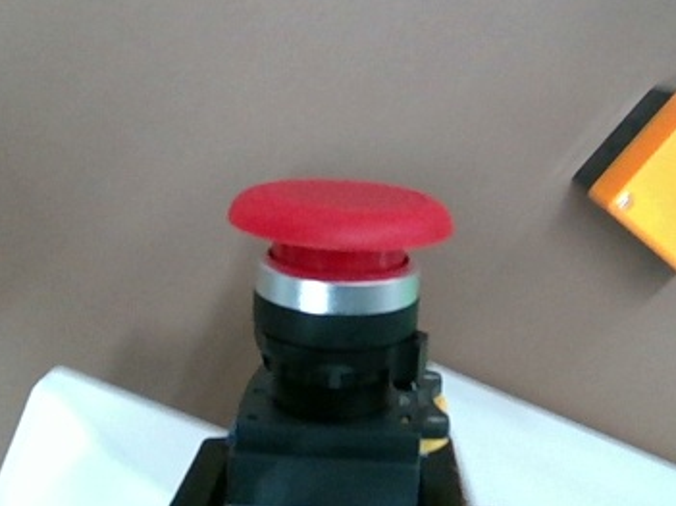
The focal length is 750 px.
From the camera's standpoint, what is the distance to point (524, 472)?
0.365 m

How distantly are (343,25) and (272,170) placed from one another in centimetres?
9.0

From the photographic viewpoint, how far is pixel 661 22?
39.7cm

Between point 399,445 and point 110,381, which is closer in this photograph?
point 399,445

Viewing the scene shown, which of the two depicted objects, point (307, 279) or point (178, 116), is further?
point (178, 116)

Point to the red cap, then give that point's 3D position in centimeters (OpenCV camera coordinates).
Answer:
(341, 216), at (0.1, -0.6, 12.4)

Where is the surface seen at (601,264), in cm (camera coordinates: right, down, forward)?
(15.8, 0.7, 44.0)

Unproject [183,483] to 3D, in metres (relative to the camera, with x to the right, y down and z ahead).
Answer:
(-0.028, 0.043, 0.143)

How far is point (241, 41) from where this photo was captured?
40.2 cm

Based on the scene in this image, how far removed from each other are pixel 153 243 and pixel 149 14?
0.424 ft

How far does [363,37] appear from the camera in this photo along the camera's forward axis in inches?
15.79

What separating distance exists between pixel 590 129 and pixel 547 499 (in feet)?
0.663

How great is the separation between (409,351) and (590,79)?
1.064ft

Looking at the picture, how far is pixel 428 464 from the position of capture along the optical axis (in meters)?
0.144

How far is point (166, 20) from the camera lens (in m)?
0.399

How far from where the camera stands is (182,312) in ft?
1.479

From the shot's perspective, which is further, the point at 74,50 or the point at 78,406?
the point at 74,50

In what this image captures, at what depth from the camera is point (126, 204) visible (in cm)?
43.1
